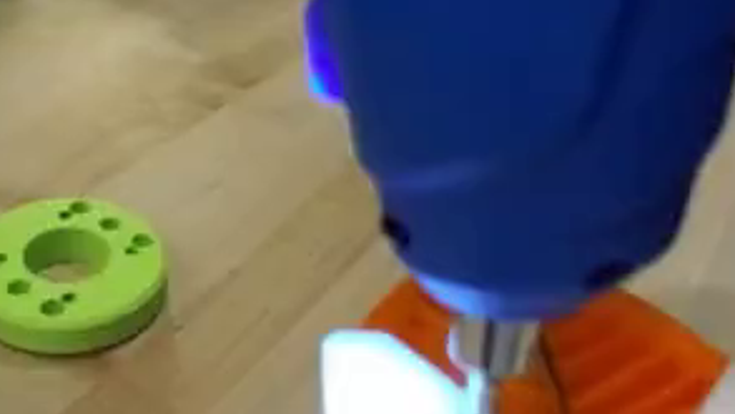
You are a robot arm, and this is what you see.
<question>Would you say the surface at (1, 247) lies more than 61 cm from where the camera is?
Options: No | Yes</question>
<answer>No</answer>
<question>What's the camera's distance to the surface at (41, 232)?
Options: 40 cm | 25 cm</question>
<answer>40 cm</answer>
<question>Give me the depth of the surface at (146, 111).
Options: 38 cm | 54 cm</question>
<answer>54 cm</answer>
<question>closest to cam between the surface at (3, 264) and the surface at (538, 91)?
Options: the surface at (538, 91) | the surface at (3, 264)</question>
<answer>the surface at (538, 91)</answer>
